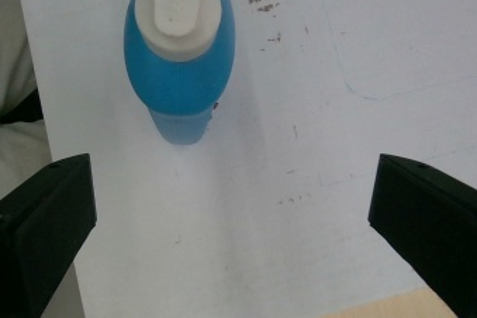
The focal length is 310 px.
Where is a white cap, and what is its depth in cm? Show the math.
Position in the image: (177, 9)
Edges: (137, 21), (220, 21)
Size in pixels = 220 − 137 = 83 px
Actual size ≈ 3.1 cm
Depth = focal length × actual size ÷ size in pixels = 310 × 3.1 ÷ 83 = 11.6 cm
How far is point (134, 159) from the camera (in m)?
0.296
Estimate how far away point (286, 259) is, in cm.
29.7
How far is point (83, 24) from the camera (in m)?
0.301
